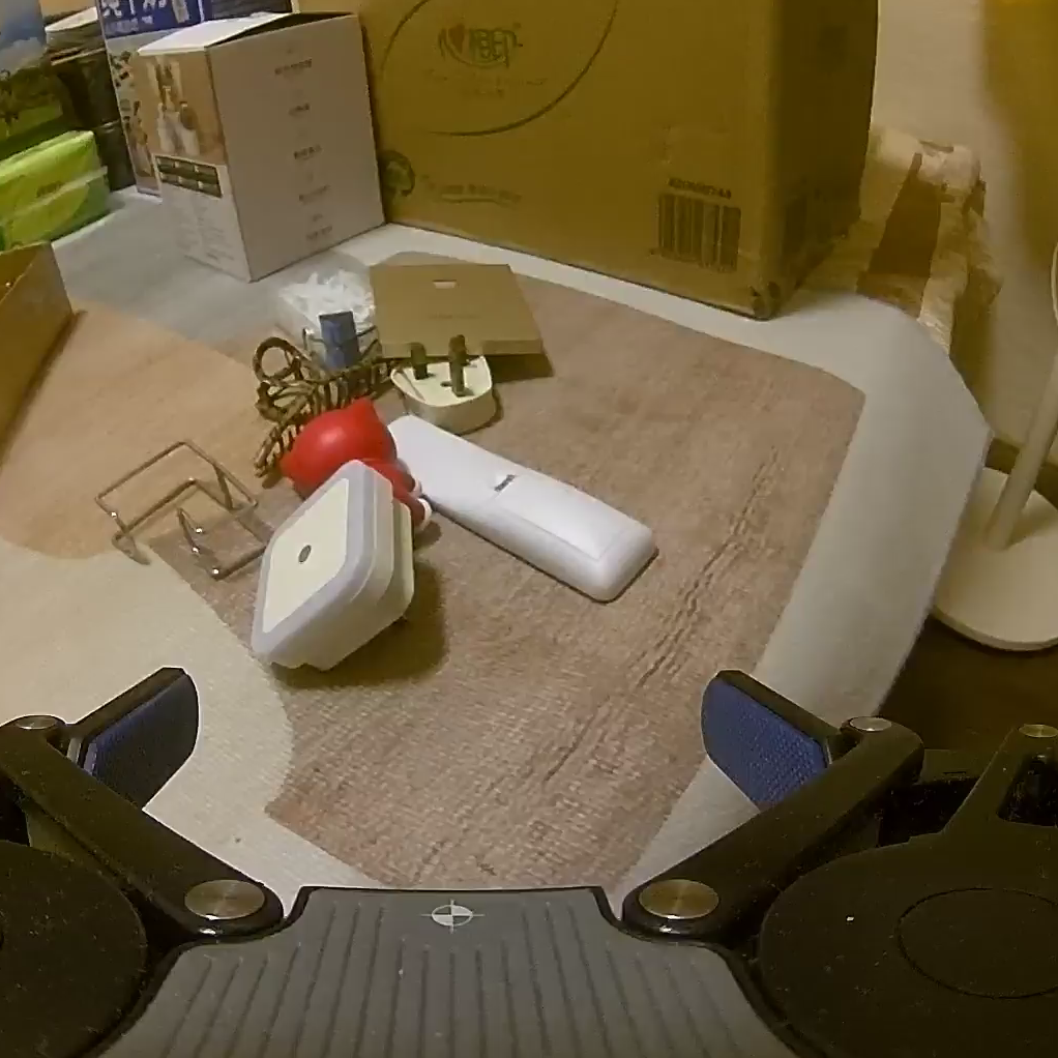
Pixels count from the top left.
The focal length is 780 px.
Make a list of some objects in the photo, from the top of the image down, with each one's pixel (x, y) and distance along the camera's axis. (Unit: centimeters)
white box: [265, 158], 50.3 cm
flat cardboard box: [428, 305], 41.6 cm
brown cable: [293, 388], 39.1 cm
red rubber bulb: [331, 439], 32.8 cm
metal wire stand: [239, 505], 35.7 cm
white rectangular device: [567, 534], 30.3 cm
white plastic container: [338, 572], 25.1 cm

